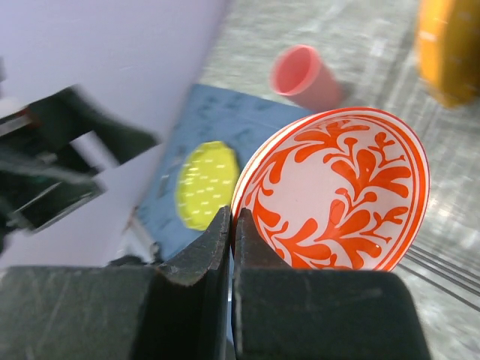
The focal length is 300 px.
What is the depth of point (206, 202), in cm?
63.7
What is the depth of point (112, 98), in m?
0.713
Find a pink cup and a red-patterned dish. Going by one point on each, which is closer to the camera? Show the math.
Pink cup: pixel (322, 95), depth ~ 44.2 cm
Red-patterned dish: pixel (334, 189), depth ~ 17.4 cm
Comparison: 17.4 < 44.2
Closer to the camera: red-patterned dish
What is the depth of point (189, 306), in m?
0.049
